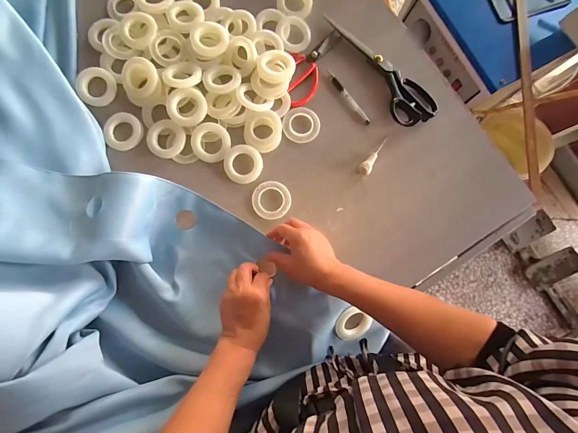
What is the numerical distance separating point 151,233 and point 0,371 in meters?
0.250

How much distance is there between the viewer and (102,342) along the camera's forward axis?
456 millimetres

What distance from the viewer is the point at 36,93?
505 millimetres

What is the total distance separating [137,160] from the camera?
566 millimetres

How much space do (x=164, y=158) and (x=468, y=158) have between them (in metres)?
0.571

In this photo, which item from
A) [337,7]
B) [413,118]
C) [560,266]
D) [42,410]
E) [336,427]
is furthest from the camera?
[560,266]

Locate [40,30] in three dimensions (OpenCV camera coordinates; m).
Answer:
(-0.477, -0.358, 0.570)

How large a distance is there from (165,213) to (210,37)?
35.6 centimetres

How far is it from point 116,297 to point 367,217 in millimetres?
455

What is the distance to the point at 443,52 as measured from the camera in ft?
2.883

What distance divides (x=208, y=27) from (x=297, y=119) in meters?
0.235

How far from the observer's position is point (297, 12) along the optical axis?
0.611 metres

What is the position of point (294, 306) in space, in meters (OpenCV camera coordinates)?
(0.009, 0.151, 0.508)

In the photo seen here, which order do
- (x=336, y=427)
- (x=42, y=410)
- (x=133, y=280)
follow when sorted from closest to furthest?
(x=336, y=427) → (x=42, y=410) → (x=133, y=280)

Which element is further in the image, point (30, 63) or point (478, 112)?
point (478, 112)

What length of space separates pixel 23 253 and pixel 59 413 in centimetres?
21.2

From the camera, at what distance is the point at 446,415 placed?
0.205 m

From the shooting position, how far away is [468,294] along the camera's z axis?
137.4 cm

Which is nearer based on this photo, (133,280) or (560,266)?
(133,280)

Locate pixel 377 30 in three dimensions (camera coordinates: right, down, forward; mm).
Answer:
(182, -385, 621)

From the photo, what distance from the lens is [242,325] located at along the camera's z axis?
42.8cm

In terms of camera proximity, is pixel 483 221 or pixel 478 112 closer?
pixel 483 221

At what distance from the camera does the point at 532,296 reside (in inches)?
54.54
